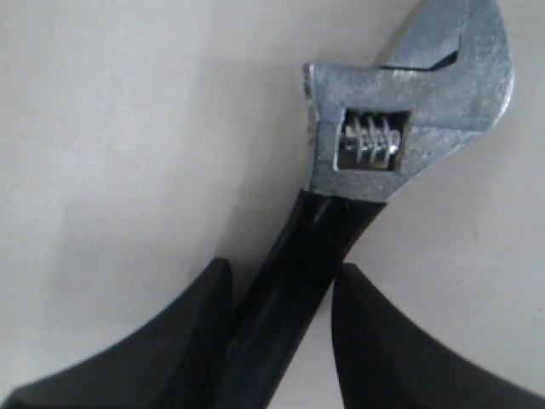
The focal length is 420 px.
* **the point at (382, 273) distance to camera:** 120 millimeters
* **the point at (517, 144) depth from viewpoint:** 113 millimeters
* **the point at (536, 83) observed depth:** 109 millimeters
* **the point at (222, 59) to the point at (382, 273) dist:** 73 millimeters
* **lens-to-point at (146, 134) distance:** 105 millimeters
